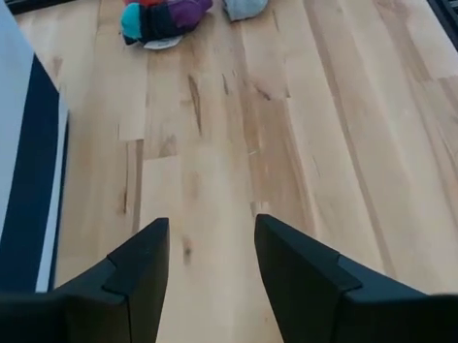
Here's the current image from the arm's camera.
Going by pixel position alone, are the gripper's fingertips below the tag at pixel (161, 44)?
Yes.
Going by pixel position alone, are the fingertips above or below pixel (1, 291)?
The fingertips appear above pixel (1, 291) in the picture.
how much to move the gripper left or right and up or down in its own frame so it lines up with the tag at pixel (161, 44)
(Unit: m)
You'd move 0.049 m left and 0.083 m up.
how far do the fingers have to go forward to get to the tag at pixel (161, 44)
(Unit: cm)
40.4 cm forward.
